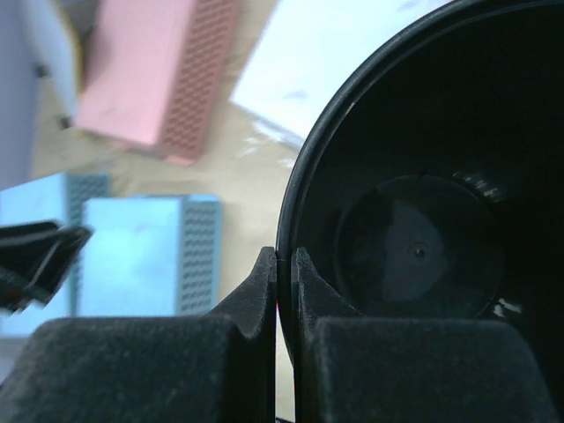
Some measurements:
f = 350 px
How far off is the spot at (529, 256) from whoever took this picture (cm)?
20.4 cm
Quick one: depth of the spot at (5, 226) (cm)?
36.1 cm
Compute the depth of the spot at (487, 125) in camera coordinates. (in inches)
7.3 in
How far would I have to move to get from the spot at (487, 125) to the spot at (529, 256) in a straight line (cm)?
8.4 cm
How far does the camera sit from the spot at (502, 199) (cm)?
20.8 cm
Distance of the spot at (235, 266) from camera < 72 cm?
yes
